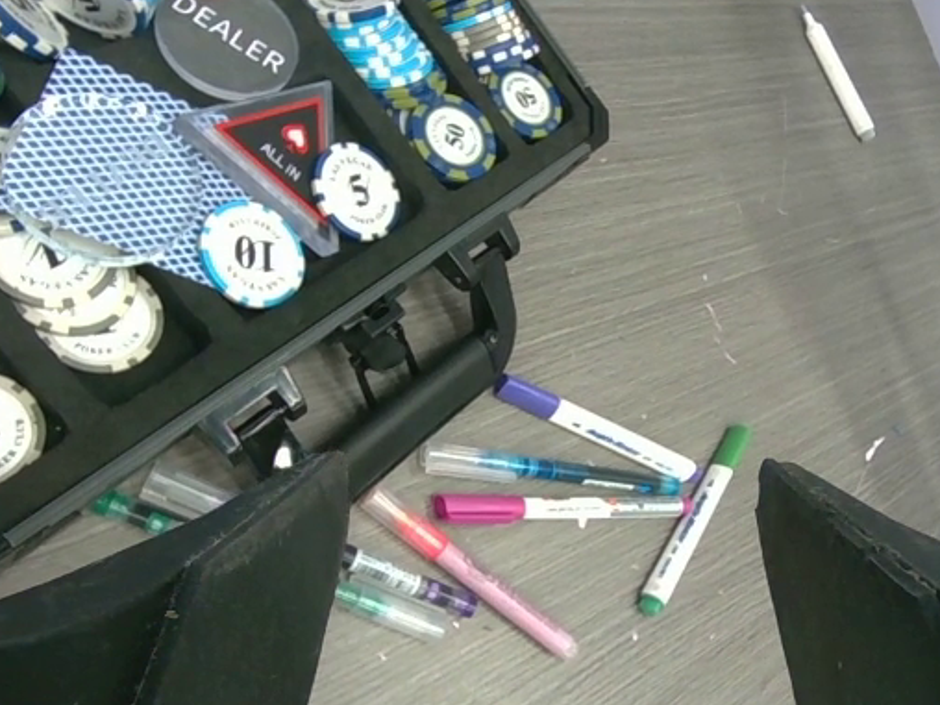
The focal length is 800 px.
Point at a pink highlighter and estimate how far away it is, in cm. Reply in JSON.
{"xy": [387, 509], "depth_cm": 33.1}
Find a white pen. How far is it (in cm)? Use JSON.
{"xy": [816, 37], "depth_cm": 59.7}
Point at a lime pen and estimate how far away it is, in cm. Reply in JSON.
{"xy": [659, 587], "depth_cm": 39.4}
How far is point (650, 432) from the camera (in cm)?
42.6
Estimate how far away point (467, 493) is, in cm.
36.1
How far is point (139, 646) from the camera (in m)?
0.076
